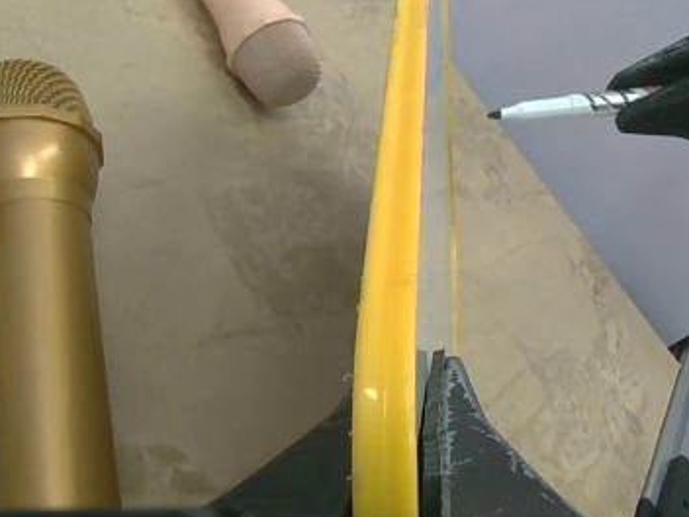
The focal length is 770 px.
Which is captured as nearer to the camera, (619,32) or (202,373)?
(202,373)

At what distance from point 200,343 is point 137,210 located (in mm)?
66

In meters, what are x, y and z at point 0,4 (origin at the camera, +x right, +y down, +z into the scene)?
(-0.150, -0.112, 0.361)

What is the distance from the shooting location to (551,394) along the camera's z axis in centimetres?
48.4

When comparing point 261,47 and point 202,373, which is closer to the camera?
point 202,373

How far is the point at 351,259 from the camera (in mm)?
424

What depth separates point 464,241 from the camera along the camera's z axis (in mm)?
523

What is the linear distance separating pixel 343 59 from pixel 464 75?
0.696 ft

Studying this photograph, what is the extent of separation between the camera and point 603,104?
29.6 cm

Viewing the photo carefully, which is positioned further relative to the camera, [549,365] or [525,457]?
[549,365]

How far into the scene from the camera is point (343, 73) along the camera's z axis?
0.54 metres

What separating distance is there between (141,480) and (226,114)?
0.702 feet

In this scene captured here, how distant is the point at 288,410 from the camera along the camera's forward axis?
33.4cm

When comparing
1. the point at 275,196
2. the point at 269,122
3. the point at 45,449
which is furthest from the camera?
the point at 269,122

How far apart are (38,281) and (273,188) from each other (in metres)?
0.17

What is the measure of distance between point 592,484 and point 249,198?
0.881 ft

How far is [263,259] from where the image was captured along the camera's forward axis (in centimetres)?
37.8

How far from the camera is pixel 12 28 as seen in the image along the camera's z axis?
35.7 cm

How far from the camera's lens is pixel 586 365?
0.54m

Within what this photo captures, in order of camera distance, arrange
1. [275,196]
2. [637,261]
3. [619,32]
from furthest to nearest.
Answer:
[637,261]
[619,32]
[275,196]

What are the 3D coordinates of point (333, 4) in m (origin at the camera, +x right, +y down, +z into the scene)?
(-0.007, -0.195, 0.592)

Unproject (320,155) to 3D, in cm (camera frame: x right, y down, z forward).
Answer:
(-1.3, -6.1, 46.1)

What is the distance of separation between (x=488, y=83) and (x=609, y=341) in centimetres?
28.0
